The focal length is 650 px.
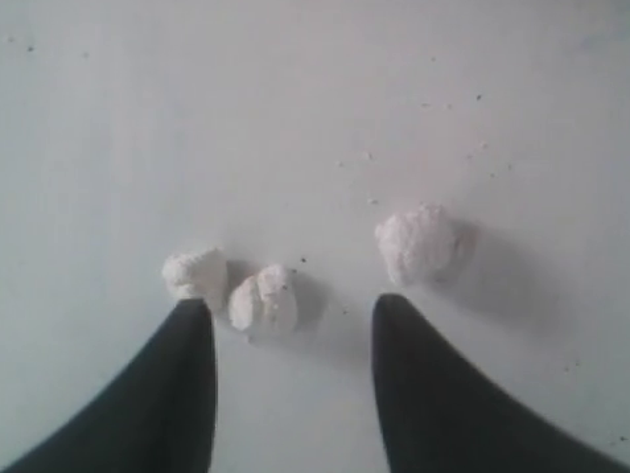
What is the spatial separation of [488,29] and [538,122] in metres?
0.027

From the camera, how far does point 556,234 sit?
0.170 metres

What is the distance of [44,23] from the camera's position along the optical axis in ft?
0.623

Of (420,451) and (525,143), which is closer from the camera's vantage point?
(420,451)

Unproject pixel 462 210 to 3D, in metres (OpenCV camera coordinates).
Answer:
(0.039, -0.007, 0.173)

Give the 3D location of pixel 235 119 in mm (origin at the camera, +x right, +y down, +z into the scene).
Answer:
(-22, -33, 182)

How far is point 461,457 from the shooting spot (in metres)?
0.077

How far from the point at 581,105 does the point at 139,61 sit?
0.121 m

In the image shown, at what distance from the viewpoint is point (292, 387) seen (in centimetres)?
18.2

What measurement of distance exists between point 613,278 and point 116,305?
133mm

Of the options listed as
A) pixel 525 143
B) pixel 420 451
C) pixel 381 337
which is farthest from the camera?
pixel 525 143

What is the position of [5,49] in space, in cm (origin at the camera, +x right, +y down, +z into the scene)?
(-9.5, -5.7, 19.2)

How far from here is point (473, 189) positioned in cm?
17.2

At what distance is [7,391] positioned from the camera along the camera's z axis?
0.644 ft

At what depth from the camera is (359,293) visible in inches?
7.02

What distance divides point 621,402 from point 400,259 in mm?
62

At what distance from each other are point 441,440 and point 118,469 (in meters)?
0.037

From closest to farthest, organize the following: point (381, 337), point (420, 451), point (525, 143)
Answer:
point (420, 451) → point (381, 337) → point (525, 143)

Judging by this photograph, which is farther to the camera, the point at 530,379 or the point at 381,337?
the point at 530,379

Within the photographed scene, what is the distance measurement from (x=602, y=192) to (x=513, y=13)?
51 millimetres

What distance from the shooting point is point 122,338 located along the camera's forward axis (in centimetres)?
19.0

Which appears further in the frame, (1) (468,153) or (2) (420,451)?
(1) (468,153)

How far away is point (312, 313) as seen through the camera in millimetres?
181
